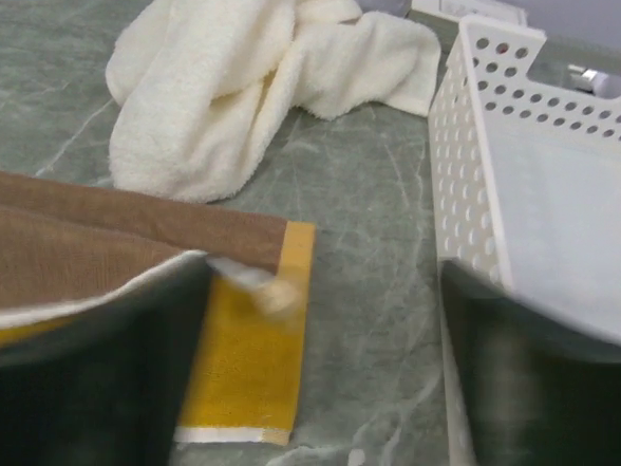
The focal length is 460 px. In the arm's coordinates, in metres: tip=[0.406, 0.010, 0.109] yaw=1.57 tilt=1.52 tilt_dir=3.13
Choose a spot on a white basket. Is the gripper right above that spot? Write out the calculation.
White basket: at (608, 197)
Spot straight below the gripper: (290, 353)
Gap right in the image: about 0.240 m
Gap up in the image: about 0.148 m
Image right, in the arm's axes = (cos(yaw), sin(yaw)) = (cos(1.57), sin(1.57)) = (0.001, 1.000)
Image up, in the arm's axes = (-sin(yaw), cos(yaw)) = (-1.000, 0.001)
Move = gap right * image right + gap up * image up = 0.240 * (0.001, 1.000) + 0.148 * (-1.000, 0.001) = (-0.148, 0.240) m
New position = tip + move = (0.406, 0.010) + (-0.148, 0.240) = (0.258, 0.250) m
Length of the move = sqrt((-0.148)^2 + 0.240^2) = 0.282 m
Lined up (within 0.02 m)? 0.282 >= 0.02, so no
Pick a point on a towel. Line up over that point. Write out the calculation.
Towel: at (253, 42)
Spot straight below the gripper: (290, 353)
Gap right in the image: about -0.041 m
Gap up in the image: about 0.178 m
Image right, in the arm's axes = (cos(yaw), sin(yaw)) = (cos(1.57), sin(1.57)) = (0.001, 1.000)
Image up, in the arm's axes = (-sin(yaw), cos(yaw)) = (-1.000, 0.001)
Move = gap right * image right + gap up * image up = -0.041 * (0.001, 1.000) + 0.178 * (-1.000, 0.001) = (-0.178, -0.041) m
New position = tip + move = (0.406, 0.010) + (-0.178, -0.041) = (0.228, -0.031) m
Length of the move = sqrt((-0.178)^2 + (-0.041)^2) = 0.183 m
Lined up already (within 0.02 m)? 0.183 >= 0.02, so no
